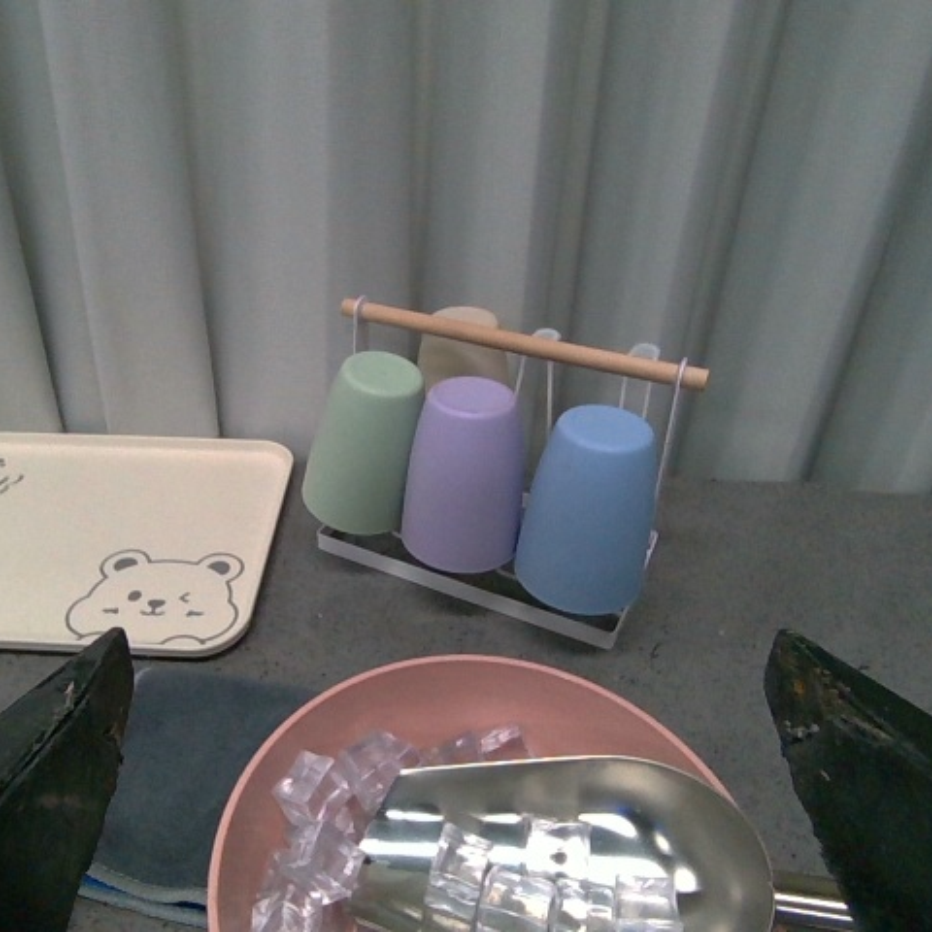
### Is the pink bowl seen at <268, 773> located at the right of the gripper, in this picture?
no

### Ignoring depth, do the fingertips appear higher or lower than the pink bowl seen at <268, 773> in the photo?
higher

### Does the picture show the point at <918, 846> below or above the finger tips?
below

